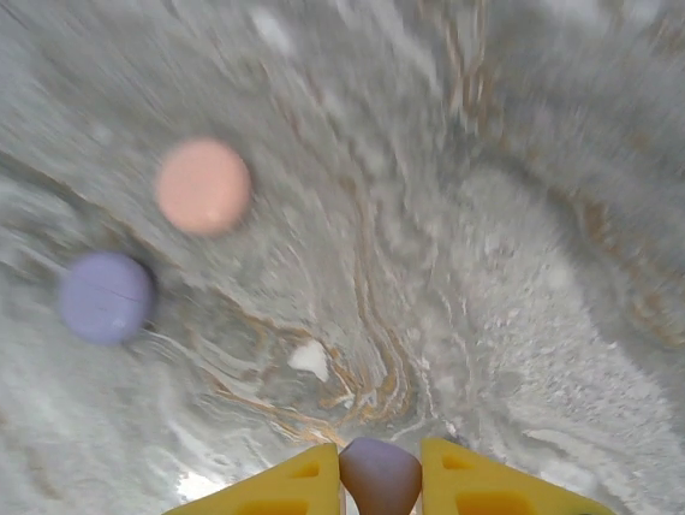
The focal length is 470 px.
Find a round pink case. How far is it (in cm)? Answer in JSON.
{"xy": [203, 185], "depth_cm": 23.4}
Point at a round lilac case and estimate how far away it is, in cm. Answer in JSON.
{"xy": [105, 297], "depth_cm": 23.8}
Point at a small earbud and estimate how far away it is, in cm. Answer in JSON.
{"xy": [376, 480], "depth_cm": 8.4}
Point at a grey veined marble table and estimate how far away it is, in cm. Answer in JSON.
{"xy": [566, 241], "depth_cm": 22.3}
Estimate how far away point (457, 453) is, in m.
0.08
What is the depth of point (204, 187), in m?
0.23
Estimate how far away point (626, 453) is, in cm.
21.2
